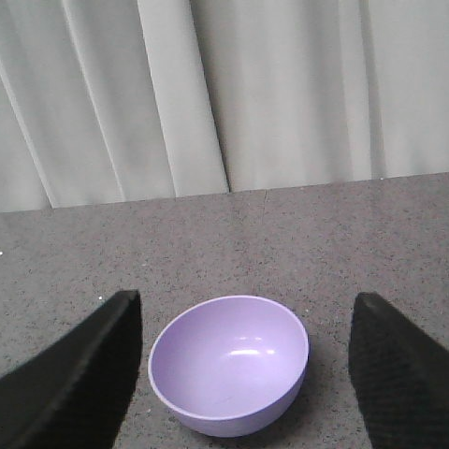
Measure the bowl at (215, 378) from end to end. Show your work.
Real size ≈ 13.1 cm
Edges: (177, 417), (286, 308)
Size in pixels = √((286 - 177)² + (417 - 308)²) = 154 px
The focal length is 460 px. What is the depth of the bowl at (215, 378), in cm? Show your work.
Distance = focal length × real size / size in pixels = 460 × 13.1 / 154 = 39.1 cm
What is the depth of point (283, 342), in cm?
41.6
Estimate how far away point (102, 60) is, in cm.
70.1
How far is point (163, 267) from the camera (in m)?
0.617
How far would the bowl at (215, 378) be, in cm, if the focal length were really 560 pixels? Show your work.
Distance = focal length × real size / size in pixels = 560 × 13.1 / 154 = 47.6 cm
